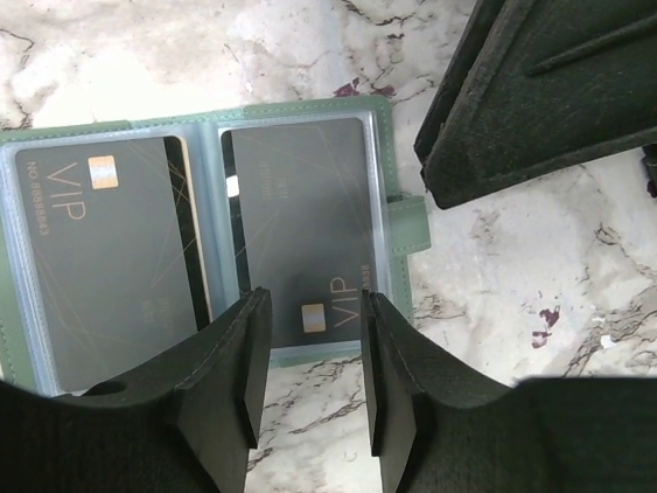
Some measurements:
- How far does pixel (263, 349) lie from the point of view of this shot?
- Approx. 132 millimeters.
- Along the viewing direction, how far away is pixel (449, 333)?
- Approx. 203 millimeters.
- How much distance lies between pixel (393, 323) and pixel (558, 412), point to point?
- Approx. 79 millimeters.
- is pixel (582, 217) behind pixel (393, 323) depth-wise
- Yes.
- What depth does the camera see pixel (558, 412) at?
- Approx. 32 millimeters.
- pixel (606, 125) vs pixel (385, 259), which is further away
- Pixel (385, 259).
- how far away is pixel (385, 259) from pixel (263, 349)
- Approx. 66 millimeters.
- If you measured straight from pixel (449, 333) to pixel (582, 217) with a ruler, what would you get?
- Approx. 82 millimeters.
